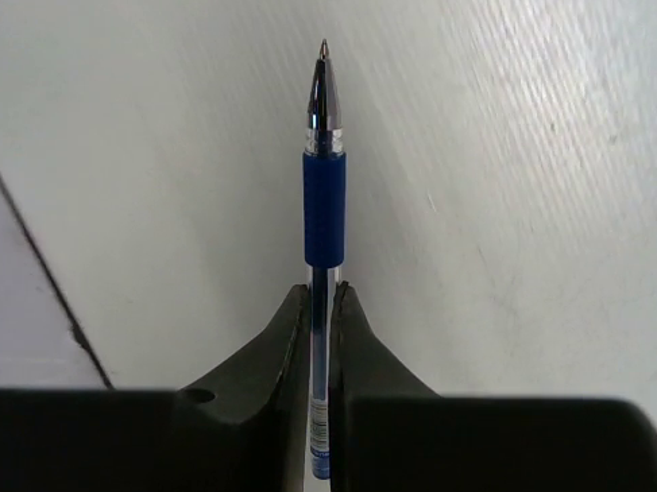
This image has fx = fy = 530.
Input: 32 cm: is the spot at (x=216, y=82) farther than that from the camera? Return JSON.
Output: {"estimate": false}
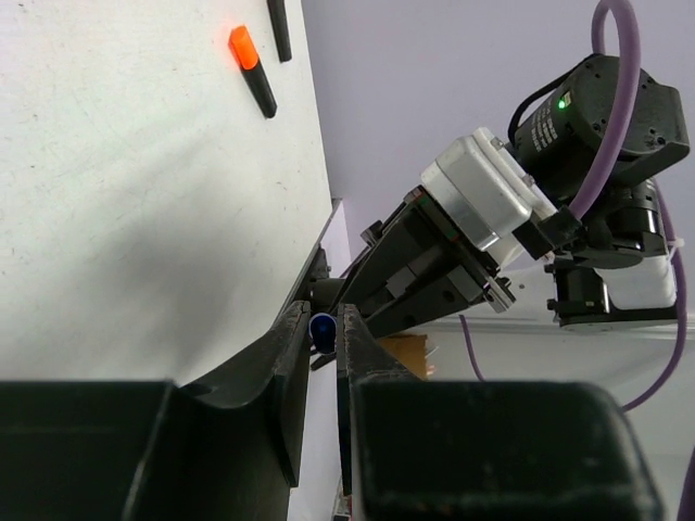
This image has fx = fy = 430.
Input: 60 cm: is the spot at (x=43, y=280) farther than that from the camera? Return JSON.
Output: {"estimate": false}
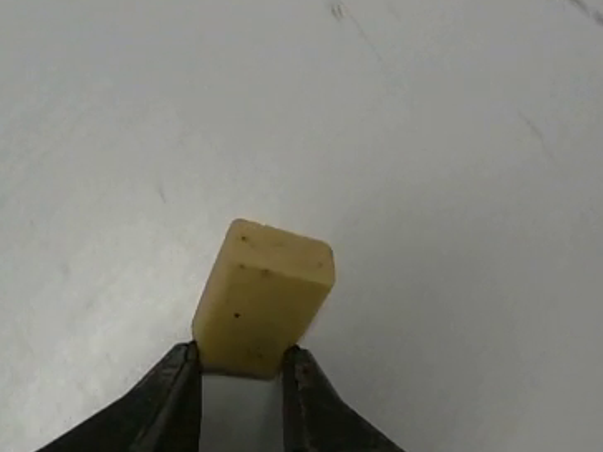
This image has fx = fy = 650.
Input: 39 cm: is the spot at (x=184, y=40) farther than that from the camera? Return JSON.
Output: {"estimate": false}
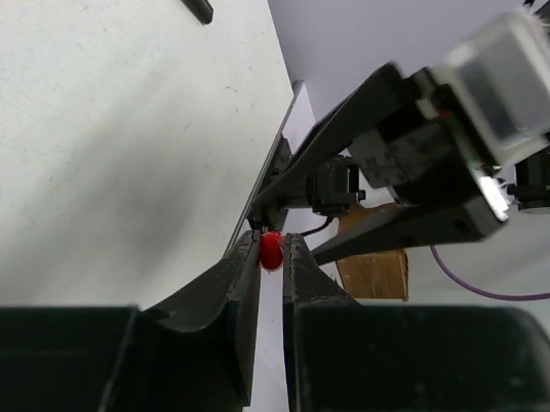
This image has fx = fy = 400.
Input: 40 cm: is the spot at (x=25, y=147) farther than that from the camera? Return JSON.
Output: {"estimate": false}
